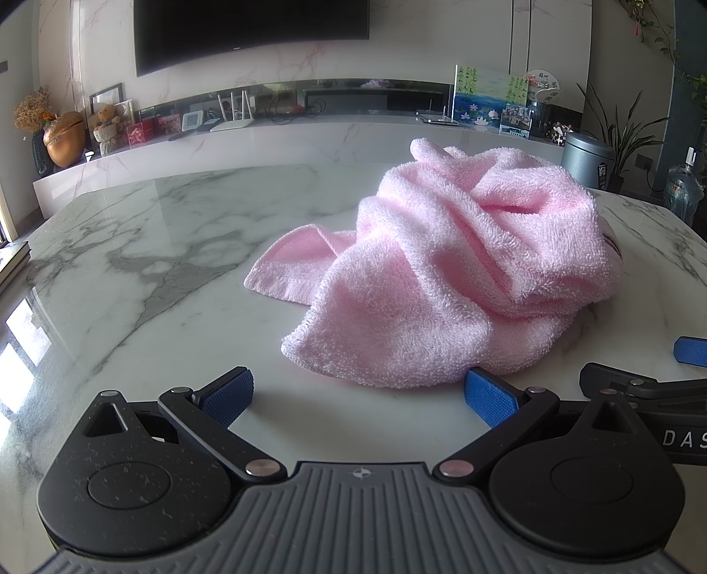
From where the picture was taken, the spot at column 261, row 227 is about 27.5 centimeters away.
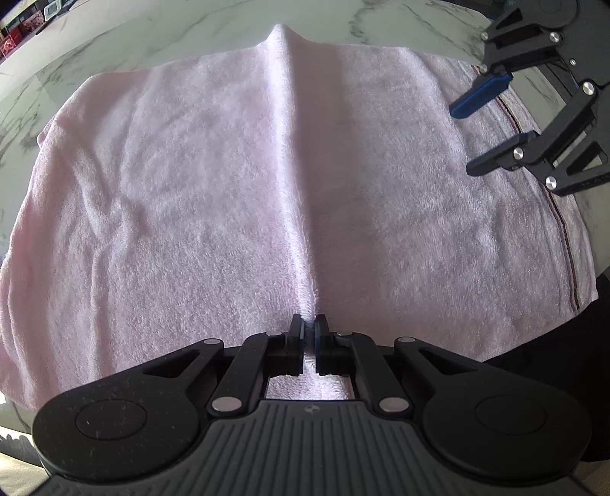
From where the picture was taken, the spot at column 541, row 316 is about 18.3 centimeters away.
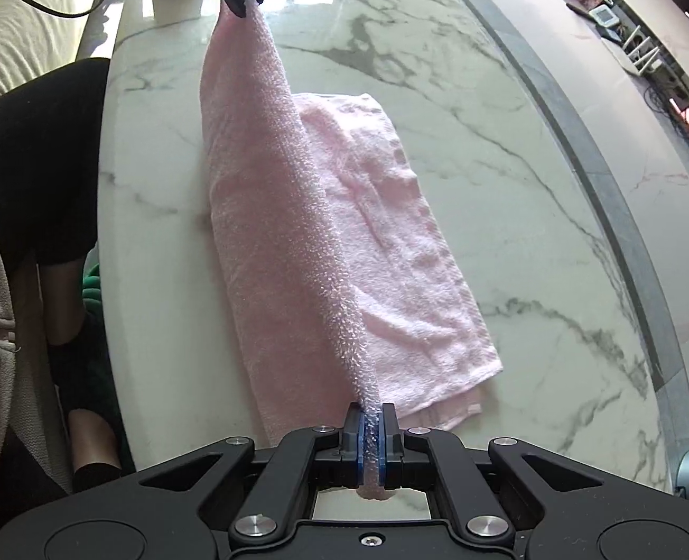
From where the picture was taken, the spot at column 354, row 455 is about 9.3 centimeters away.
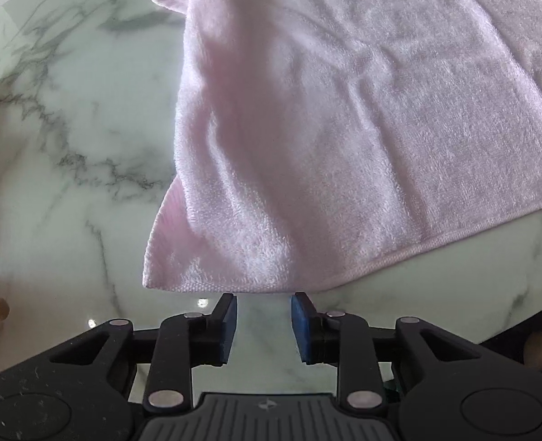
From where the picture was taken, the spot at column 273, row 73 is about 22.1 centimeters away.
